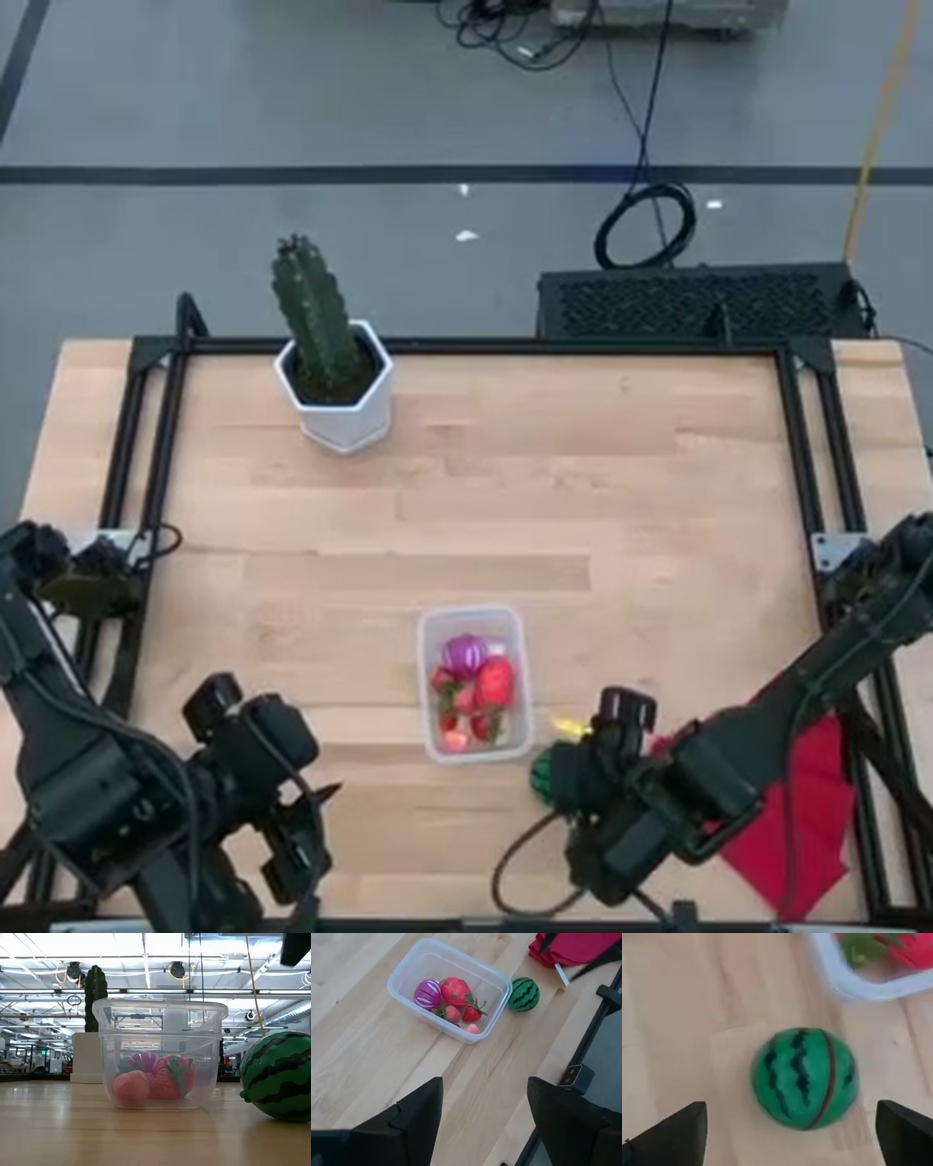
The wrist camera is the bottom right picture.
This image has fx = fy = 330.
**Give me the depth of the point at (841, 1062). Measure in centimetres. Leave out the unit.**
17.5

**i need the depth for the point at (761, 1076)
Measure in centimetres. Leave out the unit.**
18.0

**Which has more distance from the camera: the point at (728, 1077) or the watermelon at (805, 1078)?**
point at (728, 1077)

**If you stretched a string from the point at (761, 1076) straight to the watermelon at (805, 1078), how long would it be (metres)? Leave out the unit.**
0.026

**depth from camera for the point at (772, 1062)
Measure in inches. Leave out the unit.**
6.9

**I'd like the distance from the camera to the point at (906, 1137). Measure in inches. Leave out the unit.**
3.5

